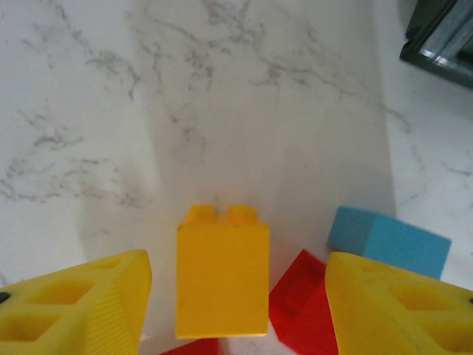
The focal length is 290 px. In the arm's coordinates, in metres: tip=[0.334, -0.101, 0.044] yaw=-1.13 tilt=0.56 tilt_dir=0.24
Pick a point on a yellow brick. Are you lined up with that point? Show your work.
Yellow brick: at (222, 277)
Going straight down, the gripper lands at: (237, 263)
Error right in the picture ≈ -0.004 m
Error up in the picture ≈ -0.005 m
Picture right, in the arm's axes = (cos(yaw), sin(yaw)) = (cos(-1.13), sin(-1.13)) = (0.427, -0.904)
Picture up, in the arm's axes = (-sin(yaw), cos(yaw)) = (0.904, 0.427)
Move = error right × picture right + error up × picture up = -0.004 × (0.427, -0.904) + (-0.005) × (0.904, 0.427) = (-0.006, 0.001) m
New position = tip + move = (0.334, -0.101) + (-0.006, 0.001) = (0.328, -0.100) m
Length of the move = √((-0.006)² + 0.001²) = 0.006 m
Lined up (within 0.02 m)? 0.006 < 0.02, so yes
